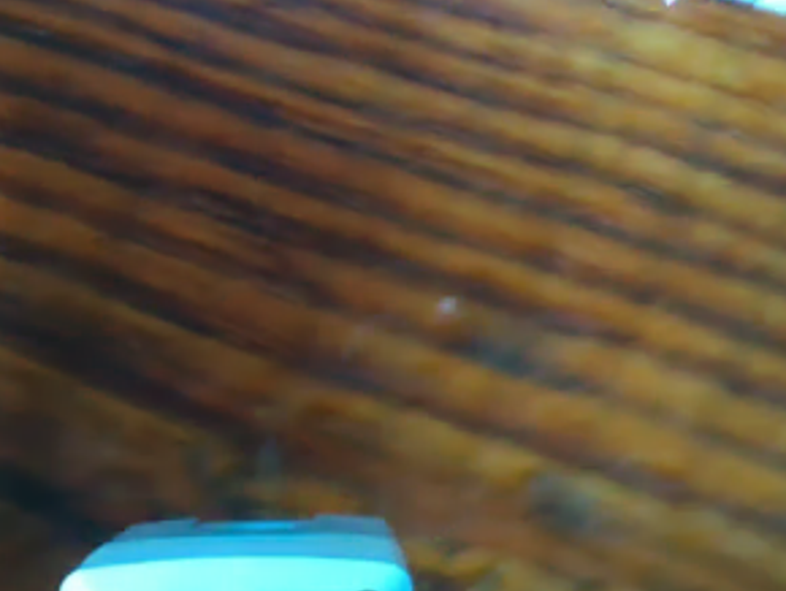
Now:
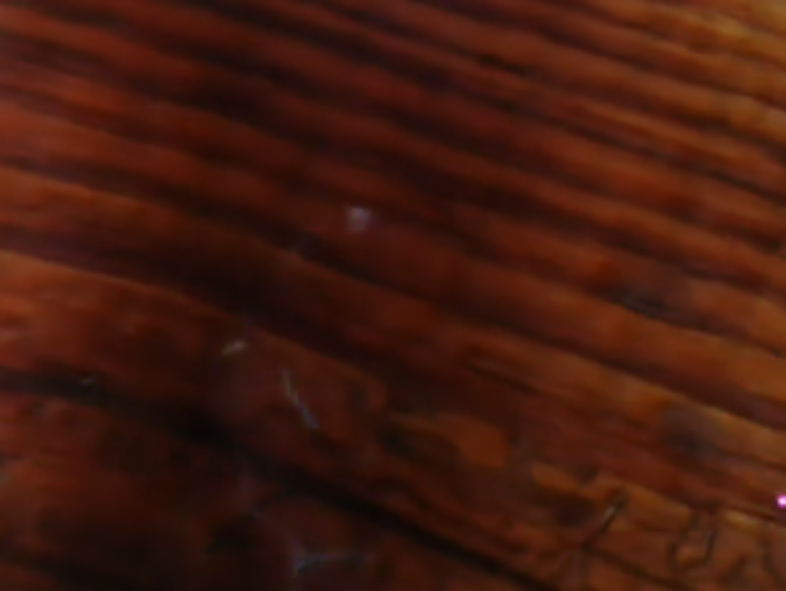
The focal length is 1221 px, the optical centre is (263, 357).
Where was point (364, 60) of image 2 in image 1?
[195, 96]
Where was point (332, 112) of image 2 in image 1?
[161, 152]
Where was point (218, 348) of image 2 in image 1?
[45, 406]
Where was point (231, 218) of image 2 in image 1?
[55, 267]
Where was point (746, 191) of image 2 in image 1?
[615, 235]
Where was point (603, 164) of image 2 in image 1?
[455, 206]
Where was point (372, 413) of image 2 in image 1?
[209, 481]
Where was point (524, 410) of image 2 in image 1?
[376, 479]
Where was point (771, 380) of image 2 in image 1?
[649, 447]
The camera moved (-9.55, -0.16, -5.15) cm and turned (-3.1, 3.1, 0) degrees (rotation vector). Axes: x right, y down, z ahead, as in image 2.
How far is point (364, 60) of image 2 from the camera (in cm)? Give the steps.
Match in image 1: (195, 96)
Lens distortion: small
Corrected for the turn = (195, 96) rotated by (3.1, -3.1, 0) degrees = (127, 25)
Parallax in x = 127 - 364 = -237 px
Pixels from centre = 127 - 263 = -136 px
Depth = (focal length · move right - pixels from centre · move ahead) / parallax = (1221 · (-9.55) - (-136) · (-5.15)) / (-237) = (-11660.55 - 700.4) / (-237) = -12360.95 / (-237) = 52.2 cm
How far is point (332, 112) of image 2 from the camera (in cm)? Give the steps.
Match in image 1: (161, 152)
Lens distortion: small
Corrected for the turn = (161, 152) rotated by (3.1, -3.1, 0) degrees = (93, 82)
Parallax in x = 93 - 332 = -239 px
Pixels from centre = 93 - 263 = -170 px
Depth = (focal length · move right - pixels from centre · move ahead) / parallax = (1221 · (-9.55) - (-170) · (-5.15)) / (-239) = (-11660.55 - 875.5) / (-239) = -12536.05 / (-239) = 52.5 cm
